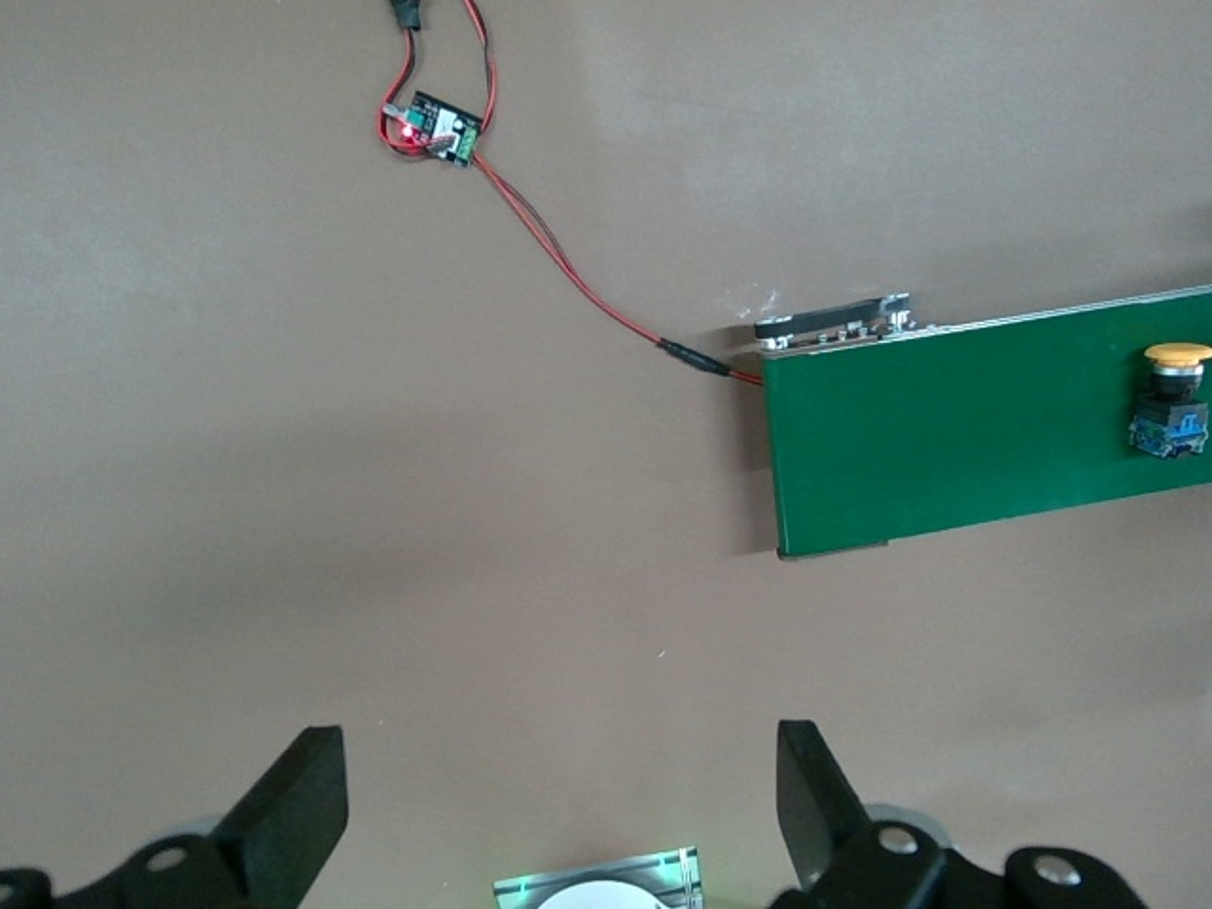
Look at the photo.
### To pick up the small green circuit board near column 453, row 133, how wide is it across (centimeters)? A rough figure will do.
5

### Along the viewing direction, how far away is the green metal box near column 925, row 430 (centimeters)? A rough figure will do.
52

